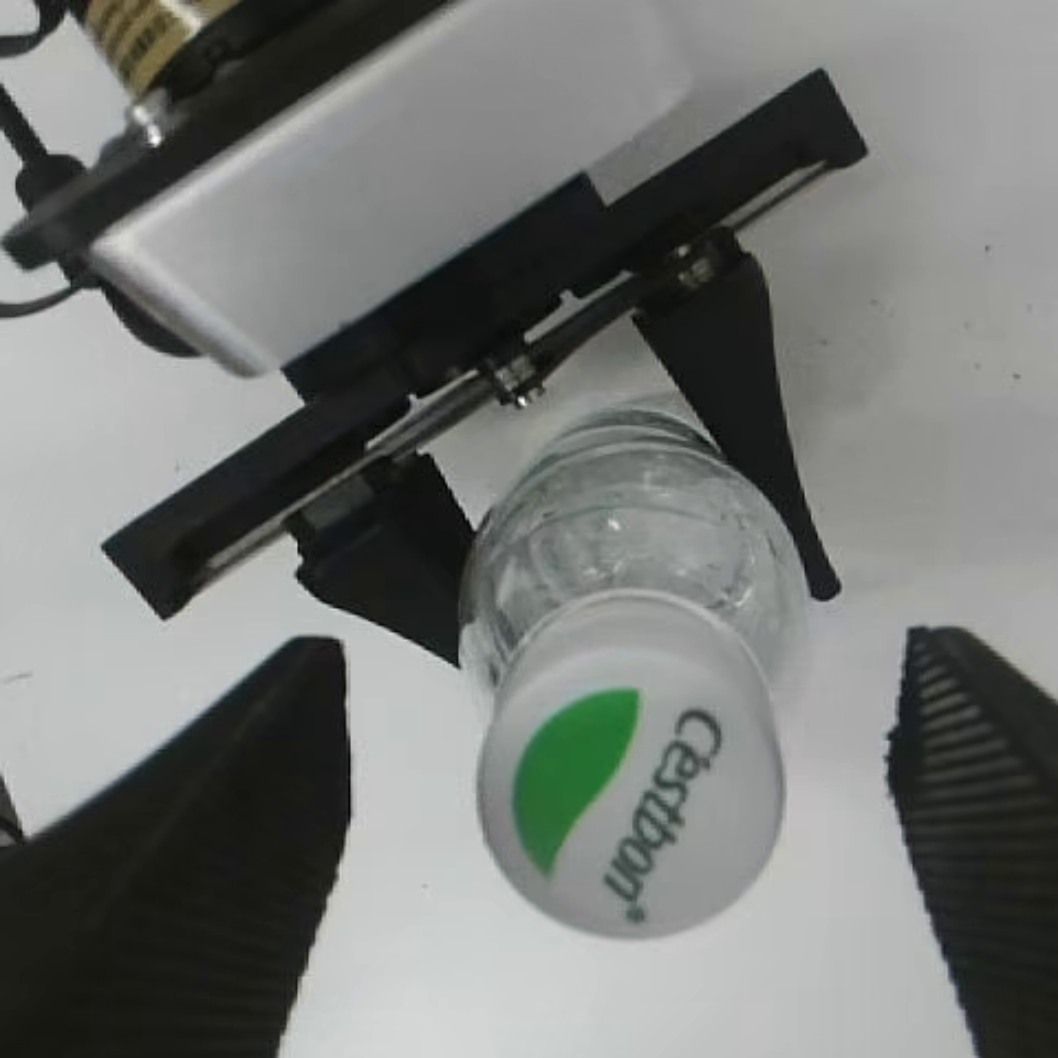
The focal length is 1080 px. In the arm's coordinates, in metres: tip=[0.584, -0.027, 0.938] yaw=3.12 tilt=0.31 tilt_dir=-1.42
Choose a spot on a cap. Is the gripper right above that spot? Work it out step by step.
Cap: pixel (631, 794)
Spot straight below the gripper: (627, 715)
Offset right in the picture ≈ 0.001 m
Offset up in the picture ≈ -0.003 m
Picture right, in the arm's axes = (cos(yaw), sin(yaw)) = (cos(3.12), sin(3.12)) = (-1.000, 0.022)
Picture up, in the arm's axes = (-sin(yaw), cos(yaw)) = (-0.022, -1.000)
Move = offset right * picture right + offset up * picture up = 0.001 * (-1.000, 0.022) + (-0.003) * (-0.022, -1.000) = (-0.001, 0.003) m
Goal = tip + move = (0.584, -0.027) + (-0.001, 0.003) = (0.583, -0.024) m
Distance to move = sqrt((-0.001)^2 + 0.003^2) = 0.003 m
Lined up (within 0.02 m)? 0.003 < 0.02, so yes
